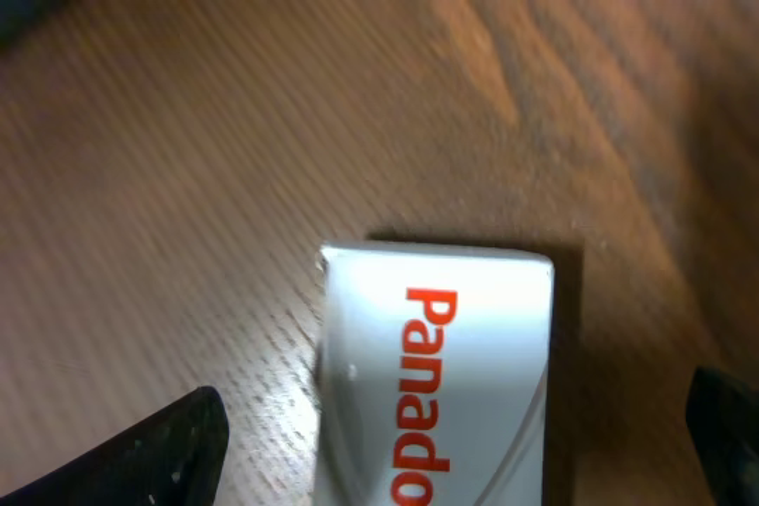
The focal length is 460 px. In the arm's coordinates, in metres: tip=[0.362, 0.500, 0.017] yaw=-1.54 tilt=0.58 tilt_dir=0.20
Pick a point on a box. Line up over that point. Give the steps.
Box: pixel (432, 359)
Where the gripper would land: (444, 418)
Error right in the picture ≈ -0.002 m
Error up in the picture ≈ 0.012 m
Picture right, in the arm's axes = (cos(yaw), sin(yaw)) = (cos(-1.54), sin(-1.54)) = (0.031, -1.000)
Picture up, in the arm's axes = (-sin(yaw), cos(yaw)) = (1.000, 0.031)
Move = error right × picture right + error up × picture up = -0.002 × (0.031, -1.000) + 0.012 × (1.000, 0.031) = (0.012, 0.002) m
Target = tip + move = (0.362, 0.500) + (0.012, 0.002) = (0.374, 0.502) m
Distance to move = √(0.012² + 0.002²) = 0.012 m
Already lined up (within 0.02 m)? 0.012 < 0.02, so yes
